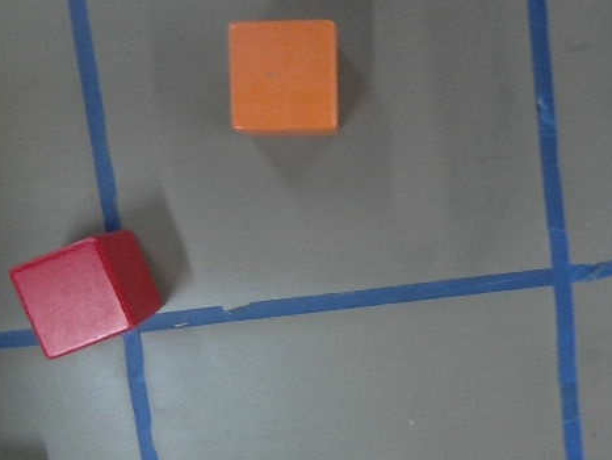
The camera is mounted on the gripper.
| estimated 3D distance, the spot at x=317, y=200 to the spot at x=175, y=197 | 7.9 centimeters |
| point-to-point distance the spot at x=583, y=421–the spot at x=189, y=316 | 23.4 centimeters |
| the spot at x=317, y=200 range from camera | 33.9 centimeters |
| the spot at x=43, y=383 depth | 35.8 centimeters |
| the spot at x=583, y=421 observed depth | 34.0 centimeters |
